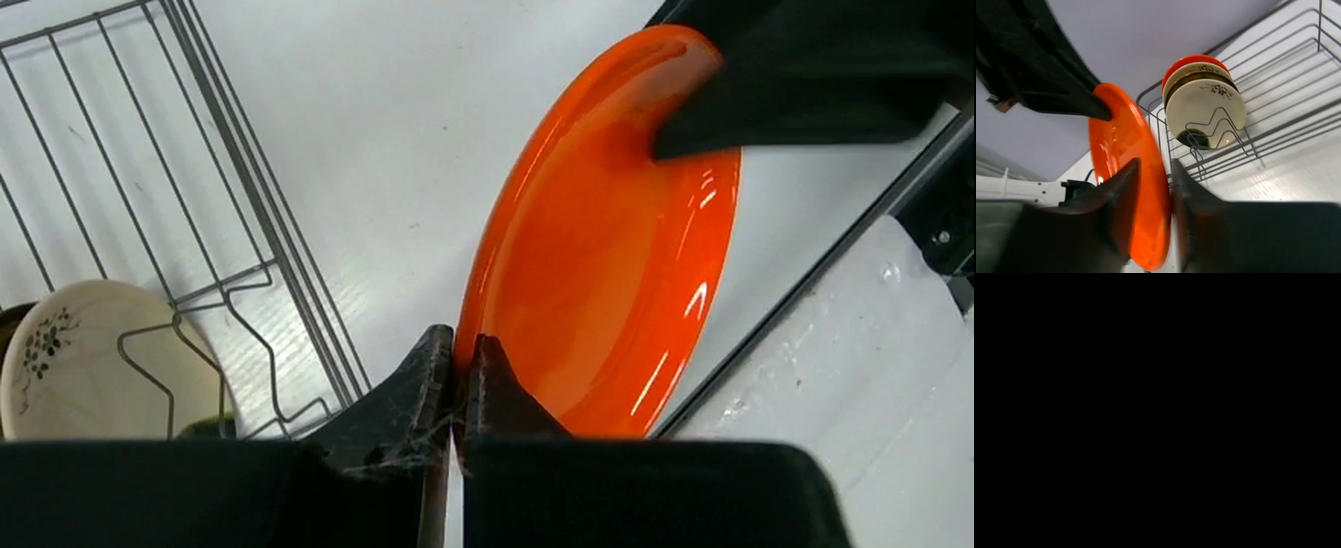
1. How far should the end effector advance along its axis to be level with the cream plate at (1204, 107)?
0.24 m
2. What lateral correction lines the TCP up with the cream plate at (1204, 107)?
0.08 m right
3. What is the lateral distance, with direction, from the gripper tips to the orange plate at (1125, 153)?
0.03 m left
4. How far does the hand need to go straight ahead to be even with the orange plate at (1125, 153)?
0.04 m
